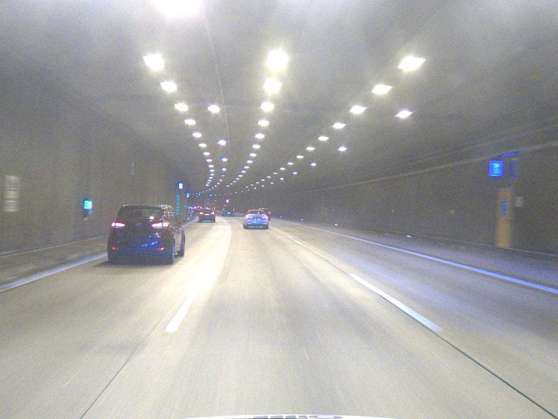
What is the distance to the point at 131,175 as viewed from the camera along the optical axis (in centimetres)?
3029

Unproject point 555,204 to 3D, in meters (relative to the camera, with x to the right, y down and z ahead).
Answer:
(8.97, -0.15, 18.45)

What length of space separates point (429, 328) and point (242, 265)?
27.4 ft

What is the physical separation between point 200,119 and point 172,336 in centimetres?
1845

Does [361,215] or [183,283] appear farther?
[361,215]

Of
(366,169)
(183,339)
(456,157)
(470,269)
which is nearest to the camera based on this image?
(183,339)

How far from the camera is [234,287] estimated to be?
1101 cm

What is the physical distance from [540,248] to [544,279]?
23.4ft

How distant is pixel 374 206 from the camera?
138 feet

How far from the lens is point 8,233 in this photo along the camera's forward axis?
14346 mm

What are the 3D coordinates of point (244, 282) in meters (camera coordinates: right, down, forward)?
(-0.72, 1.43, 11.59)

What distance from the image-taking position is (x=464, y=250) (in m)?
21.5

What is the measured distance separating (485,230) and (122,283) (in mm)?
16898

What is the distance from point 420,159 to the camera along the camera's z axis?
3130 centimetres

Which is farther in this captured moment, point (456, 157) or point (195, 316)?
point (456, 157)

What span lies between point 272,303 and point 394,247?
14484 millimetres

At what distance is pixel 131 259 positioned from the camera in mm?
13475

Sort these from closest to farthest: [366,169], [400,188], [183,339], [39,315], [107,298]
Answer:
[183,339]
[39,315]
[107,298]
[400,188]
[366,169]

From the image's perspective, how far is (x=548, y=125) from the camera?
17629mm

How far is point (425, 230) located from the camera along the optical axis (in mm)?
31041

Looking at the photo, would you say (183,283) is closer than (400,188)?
Yes

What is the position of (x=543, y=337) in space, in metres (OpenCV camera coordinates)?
(3.21, 1.48, 6.92)

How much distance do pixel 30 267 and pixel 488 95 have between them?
1375cm
